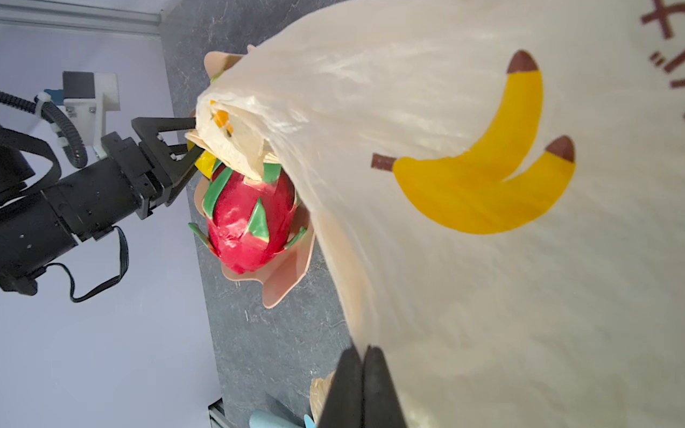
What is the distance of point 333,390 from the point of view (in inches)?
3.24

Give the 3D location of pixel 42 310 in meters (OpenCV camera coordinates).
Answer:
(-0.466, 0.135, 0.613)

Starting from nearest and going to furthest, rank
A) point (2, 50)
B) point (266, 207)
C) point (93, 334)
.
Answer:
1. point (266, 207)
2. point (2, 50)
3. point (93, 334)

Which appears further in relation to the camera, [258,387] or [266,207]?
[258,387]

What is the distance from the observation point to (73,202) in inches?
12.81

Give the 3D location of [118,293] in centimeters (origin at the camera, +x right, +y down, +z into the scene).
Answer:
(-38.9, 12.4, 67.4)

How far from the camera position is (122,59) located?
0.645m

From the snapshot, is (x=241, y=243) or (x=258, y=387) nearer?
(x=241, y=243)

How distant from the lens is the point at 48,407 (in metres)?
0.632

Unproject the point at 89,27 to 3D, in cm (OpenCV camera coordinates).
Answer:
(-43.0, -30.0, 60.4)

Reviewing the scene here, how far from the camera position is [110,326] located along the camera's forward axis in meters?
0.673

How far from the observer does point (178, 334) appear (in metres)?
0.746

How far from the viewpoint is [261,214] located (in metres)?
0.325

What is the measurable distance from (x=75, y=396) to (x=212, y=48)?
57.3 centimetres

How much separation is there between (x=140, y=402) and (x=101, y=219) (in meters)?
0.510

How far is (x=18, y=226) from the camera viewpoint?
309 mm

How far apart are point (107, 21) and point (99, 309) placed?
0.465 meters

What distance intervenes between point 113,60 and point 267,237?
1.736 ft

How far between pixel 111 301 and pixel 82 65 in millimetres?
382

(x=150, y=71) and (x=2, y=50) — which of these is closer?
(x=2, y=50)

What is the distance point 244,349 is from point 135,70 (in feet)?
1.658

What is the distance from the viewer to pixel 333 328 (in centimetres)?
42.7

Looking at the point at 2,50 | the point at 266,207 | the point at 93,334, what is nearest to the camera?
the point at 266,207
